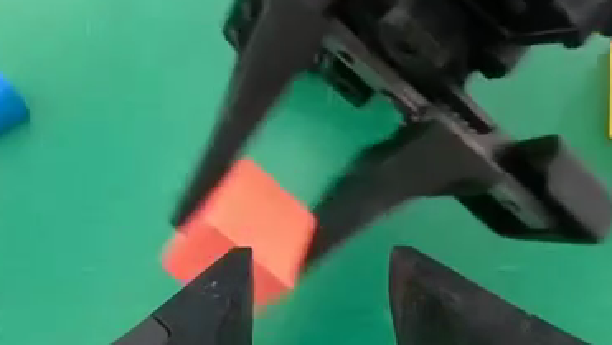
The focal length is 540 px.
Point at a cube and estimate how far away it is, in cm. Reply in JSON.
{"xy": [241, 233], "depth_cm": 14.4}
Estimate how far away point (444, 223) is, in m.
0.30
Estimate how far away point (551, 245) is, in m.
0.30
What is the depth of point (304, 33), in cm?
14.9
